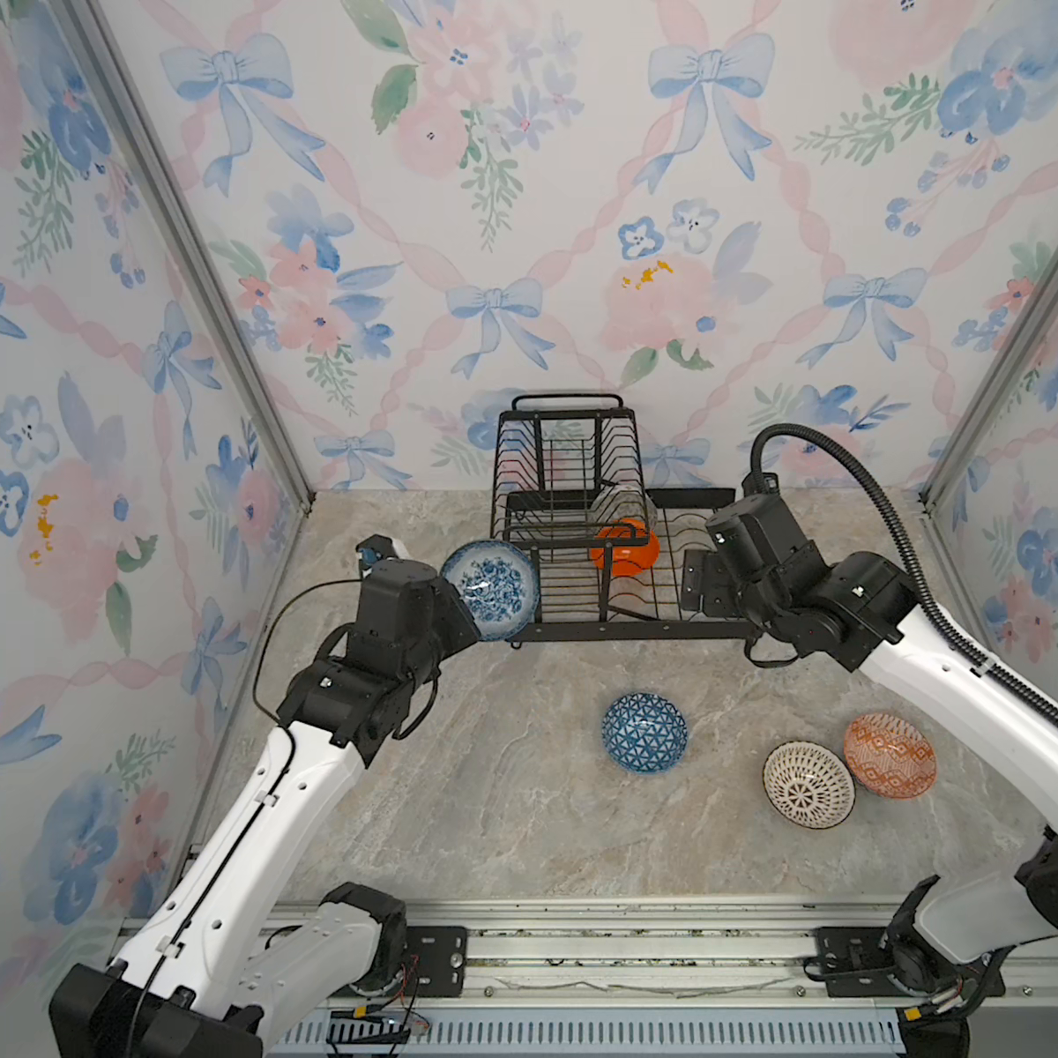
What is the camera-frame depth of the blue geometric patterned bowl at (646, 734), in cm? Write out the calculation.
Edges: (646, 693), (646, 775)
Physical size ≈ 10.9 cm
Size in the image = 775 − 693 = 82 px
Focal length ≈ 660 px
Distance from the camera = focal length × physical size ÷ size in the image = 660 × 10.9 ÷ 82 = 87.7 cm
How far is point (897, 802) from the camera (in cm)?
87.1
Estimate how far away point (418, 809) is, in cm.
87.3
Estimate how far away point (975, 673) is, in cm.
45.7
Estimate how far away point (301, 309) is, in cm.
97.6
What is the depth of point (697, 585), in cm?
68.3
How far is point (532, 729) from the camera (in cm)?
93.8
